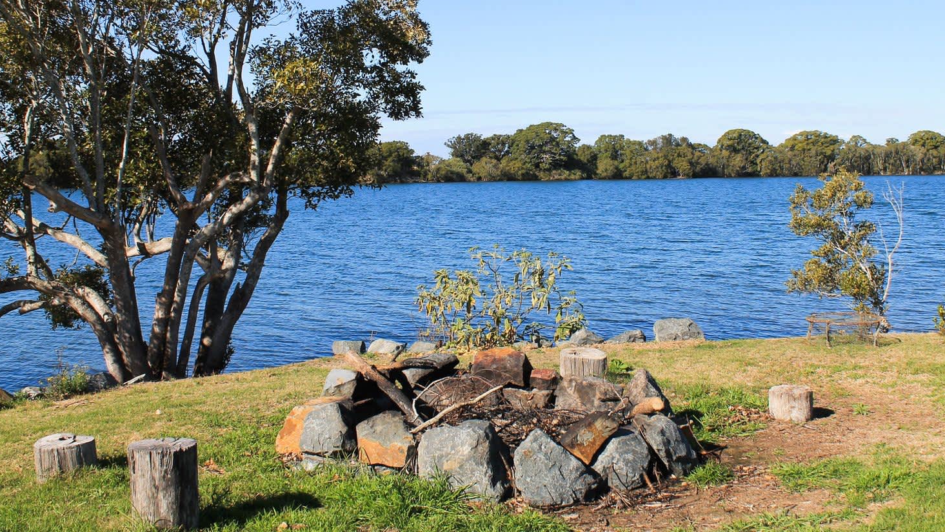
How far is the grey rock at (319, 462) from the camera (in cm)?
926.6
